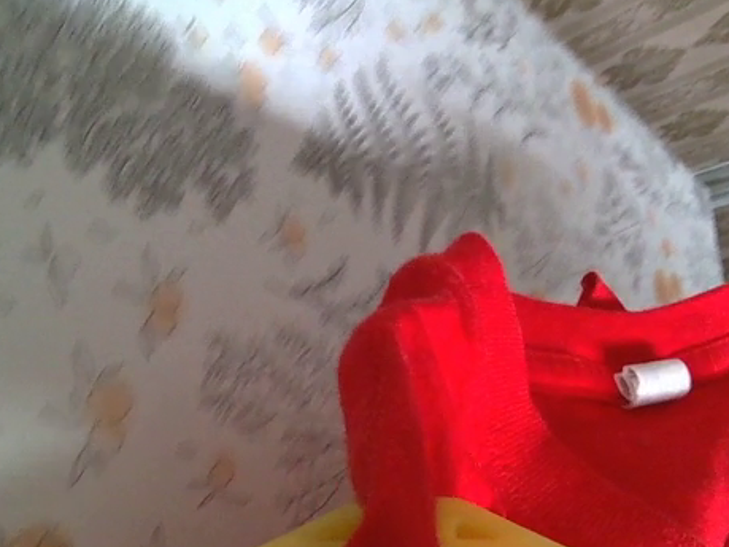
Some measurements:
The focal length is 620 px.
**Is the tablecloth at 72,161 in front of the spot at 637,395, as seen from the camera? (yes/no)**
No

**Is the spot at 477,509 in front of the spot at 170,245, as seen from the camera? (yes/no)**
Yes

**Is the spot at 327,256 in front of the spot at 645,520, as seen from the camera? (yes/no)**
No

**Is the spot at 526,255 in front of the spot at 296,261, as seen from the camera? (yes/no)**
No

